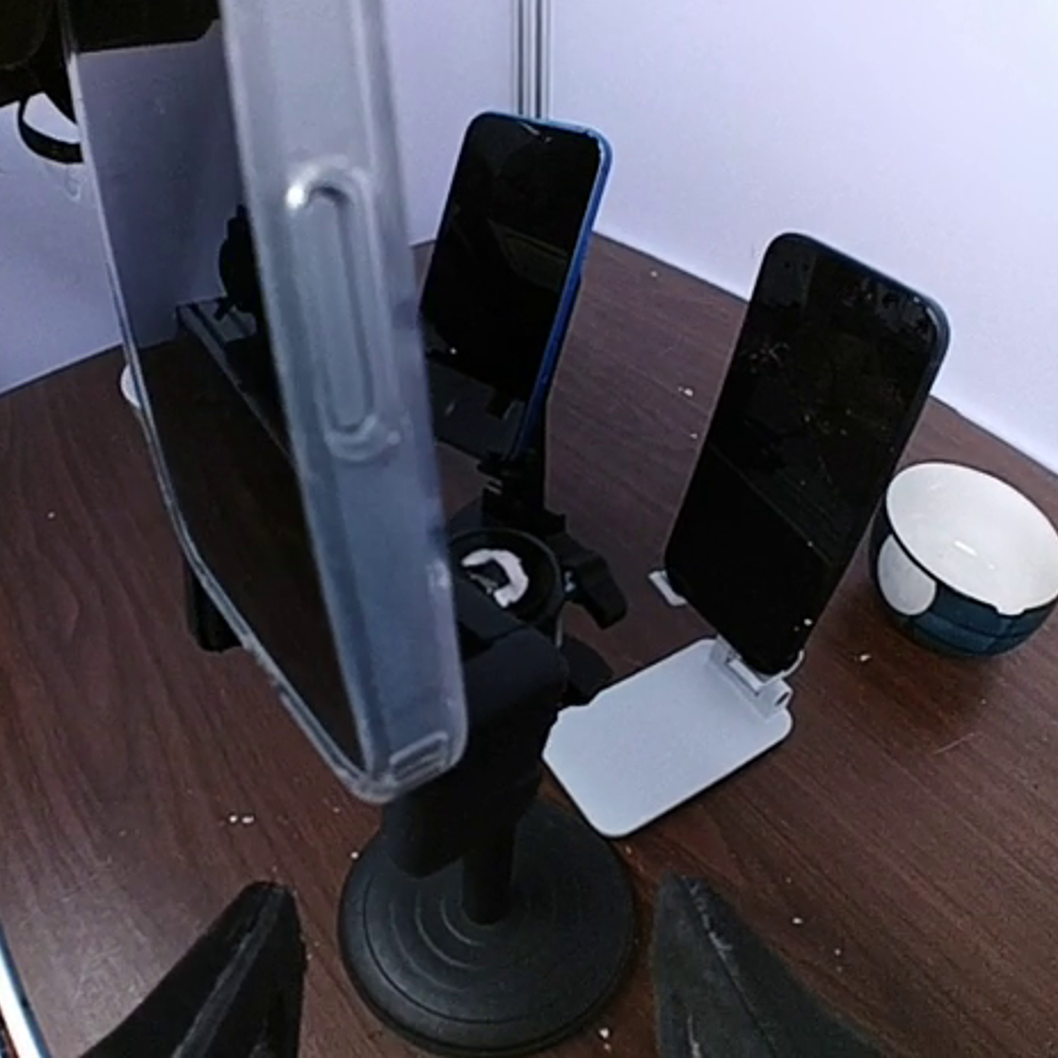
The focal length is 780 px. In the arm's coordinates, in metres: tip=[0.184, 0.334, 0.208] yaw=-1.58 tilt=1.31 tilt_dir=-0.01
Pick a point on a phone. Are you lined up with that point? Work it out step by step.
Phone: pixel (842, 348)
Going straight down, the gripper lands at: (476, 919)
Error right in the image ≈ 0.115 m
Error up in the image ≈ 0.160 m
Image right, in the arm's axes = (cos(yaw), sin(yaw)) = (cos(-1.58), sin(-1.58)) = (-0.009, -1.000)
Image up, in the arm's axes = (-sin(yaw), cos(yaw)) = (1.000, -0.009)
Move = error right · image right + error up · image up = 0.115 · (-0.009, -1.000) + 0.160 · (1.000, -0.009) = (0.159, -0.116) m
Goal = tip + move = (0.184, 0.334) + (0.159, -0.116) = (0.343, 0.218) m
Distance to move = √(0.159² + (-0.116)²) = 0.197 m
Lined up (within 0.02 m)? 0.197 ≥ 0.02, so no
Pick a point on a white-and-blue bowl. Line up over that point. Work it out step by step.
White-and-blue bowl: pixel (967, 560)
Going straight down, the gripper lands at: (476, 919)
Error right in the image ≈ 0.283 m
Error up in the image ≈ 0.239 m
Image right, in the arm's axes = (cos(yaw), sin(yaw)) = (cos(-1.58), sin(-1.58)) = (-0.009, -1.000)
Image up, in the arm's axes = (-sin(yaw), cos(yaw)) = (1.000, -0.009)
Move = error right · image right + error up · image up = 0.283 · (-0.009, -1.000) + 0.239 · (1.000, -0.009) = (0.236, -0.285) m
Goal = tip + move = (0.184, 0.334) + (0.236, -0.285) = (0.420, 0.049) m
Distance to move = √(0.236² + (-0.285)²) = 0.370 m
Lined up to begin with (within 0.02 m)? 0.370 ≥ 0.02, so no
